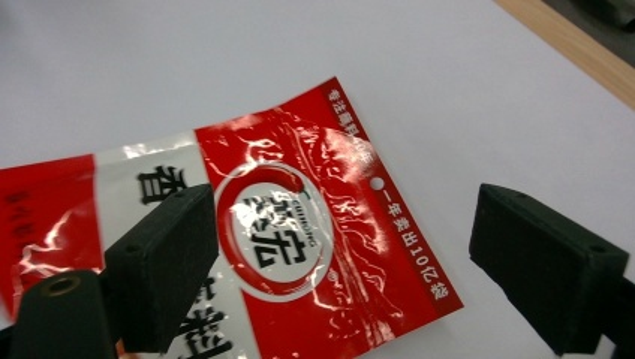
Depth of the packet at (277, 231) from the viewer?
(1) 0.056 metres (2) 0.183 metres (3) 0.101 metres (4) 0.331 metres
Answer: 2
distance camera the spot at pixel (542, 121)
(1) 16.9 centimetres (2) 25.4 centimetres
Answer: 2
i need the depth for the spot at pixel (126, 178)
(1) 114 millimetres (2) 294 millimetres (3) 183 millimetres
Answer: 3
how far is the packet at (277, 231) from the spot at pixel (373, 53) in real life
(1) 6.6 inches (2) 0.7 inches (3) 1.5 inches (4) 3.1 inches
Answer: 1
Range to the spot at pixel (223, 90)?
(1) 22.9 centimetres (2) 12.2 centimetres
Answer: 1
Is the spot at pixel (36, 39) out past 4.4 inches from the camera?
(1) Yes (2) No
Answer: 1
